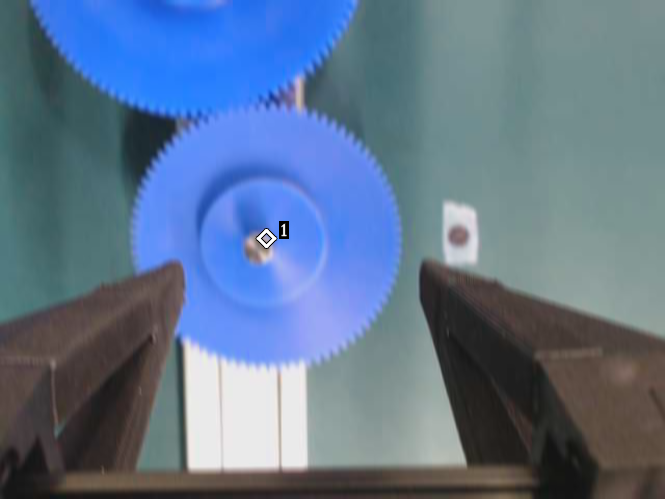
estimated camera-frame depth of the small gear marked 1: 25.7 centimetres
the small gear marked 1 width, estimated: 11.5 centimetres
